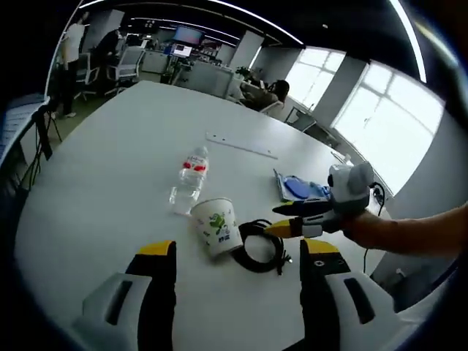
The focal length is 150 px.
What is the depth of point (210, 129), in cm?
55.8
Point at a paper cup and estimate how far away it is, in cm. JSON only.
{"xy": [216, 227], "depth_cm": 21.6}
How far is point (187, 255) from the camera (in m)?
0.211
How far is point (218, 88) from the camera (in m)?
1.493
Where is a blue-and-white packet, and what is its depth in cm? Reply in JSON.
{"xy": [298, 188], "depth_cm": 48.7}
